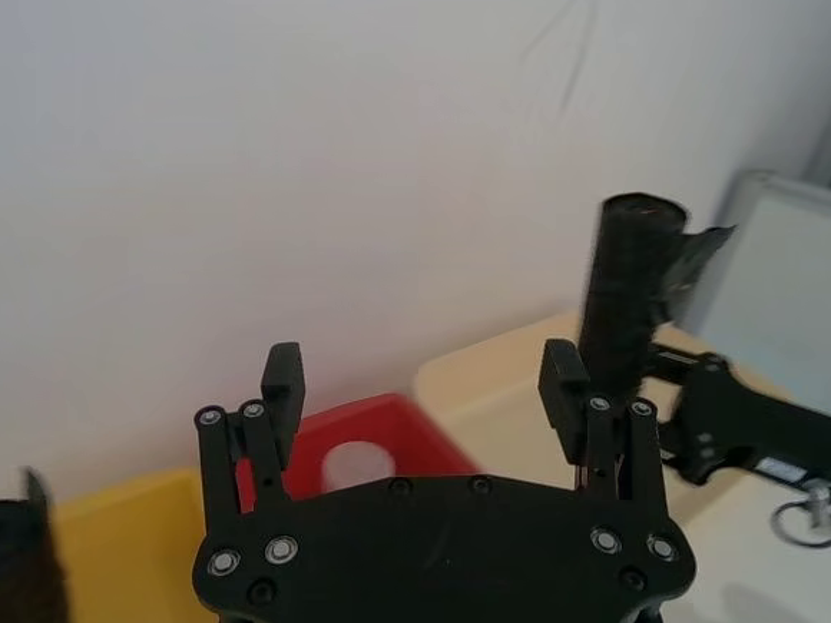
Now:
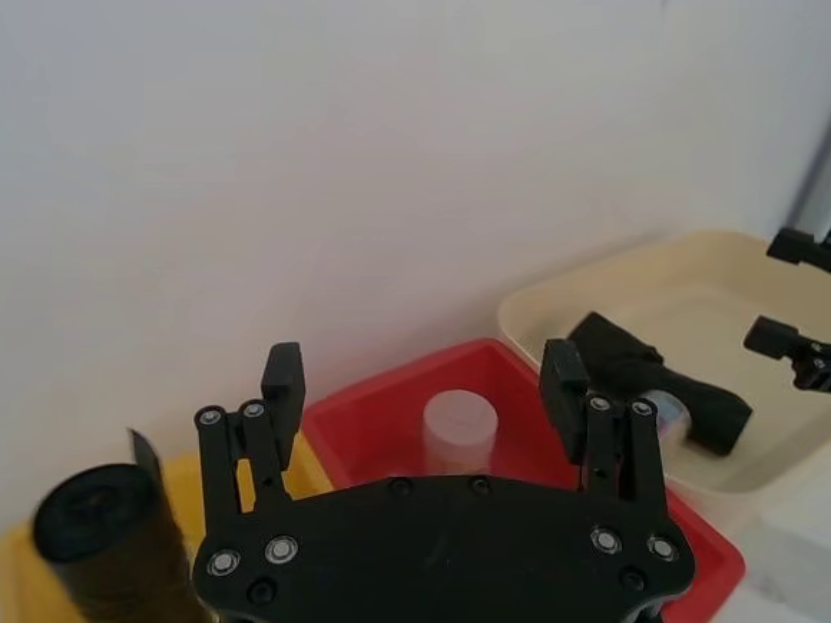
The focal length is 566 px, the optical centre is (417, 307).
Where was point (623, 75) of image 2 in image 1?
[486, 162]
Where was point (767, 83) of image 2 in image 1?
[615, 178]
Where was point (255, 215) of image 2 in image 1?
[113, 270]
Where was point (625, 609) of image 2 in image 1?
on the gripper
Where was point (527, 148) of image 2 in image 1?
[395, 221]
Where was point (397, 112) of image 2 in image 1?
[266, 181]
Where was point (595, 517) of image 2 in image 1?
on the gripper
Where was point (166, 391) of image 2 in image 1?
[0, 446]
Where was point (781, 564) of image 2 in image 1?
hidden
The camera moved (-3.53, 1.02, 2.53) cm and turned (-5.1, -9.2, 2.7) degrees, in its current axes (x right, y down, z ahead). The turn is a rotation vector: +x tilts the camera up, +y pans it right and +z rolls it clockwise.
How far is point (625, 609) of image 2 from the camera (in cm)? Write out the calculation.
In image 1: it moves with the camera, so can't triangulate
Depth ≈ 10.7 cm
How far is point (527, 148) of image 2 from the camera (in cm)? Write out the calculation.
In image 1: (395, 221)
Lens distortion: small
Corrected for the turn = (395, 221) rotated by (5.1, 9.2, -2.7) degrees = (481, 167)
Shift in x = 481 - 527 = -46 px
Pixels from centre = 481 - 417 = 64 px
Depth = (focal length × move right - pixels from centre × move ahead) / shift = (566 × (-3.53) - 64 × 2.53) / (-46) = (-1997.98 - 161.92) / (-46) = -2159.9 / (-46) = 47.0 cm
